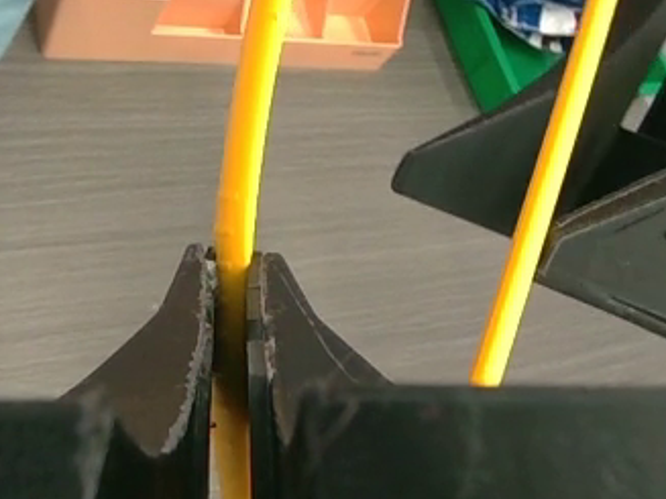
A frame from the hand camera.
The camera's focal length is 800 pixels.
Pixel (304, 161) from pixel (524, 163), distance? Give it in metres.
The actual distance between pixel (304, 161) and pixel (524, 163) is close to 0.451 m.
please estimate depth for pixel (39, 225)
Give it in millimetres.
The range from the camera to pixel (39, 225) is 564 mm.
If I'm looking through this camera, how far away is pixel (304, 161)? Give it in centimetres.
Looking through the camera, pixel (304, 161) is about 69.3 cm away.
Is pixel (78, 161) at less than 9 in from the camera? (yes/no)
No
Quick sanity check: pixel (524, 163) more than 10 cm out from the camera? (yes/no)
Yes
